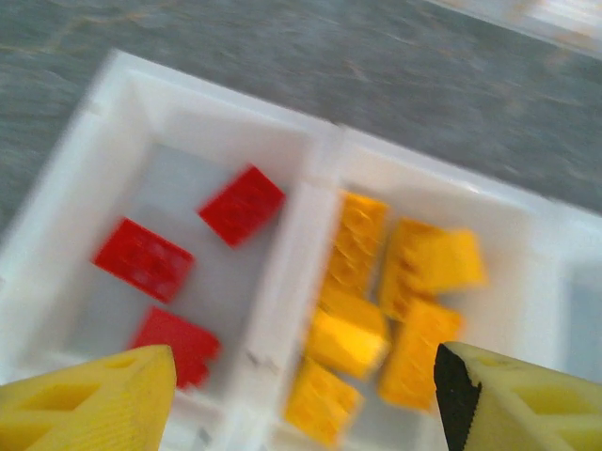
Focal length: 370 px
If the picture were flipped upside down, would the red lego seen at (251, 199) be below the yellow-orange lego seen at (406, 385)?
[A] no [B] yes
B
In photo terms, if a rope tied to the yellow-orange lego seen at (406, 385) is pulled leftwards, does the yellow-orange lego seen at (406, 385) move away from the centre or toward the centre?
[A] toward the centre [B] away from the centre
A
Rotate this picture by 180°. Which side is the red lego seen at (251, 199) on relative to the yellow-orange lego seen at (406, 385), left or right?
[A] right [B] left
A
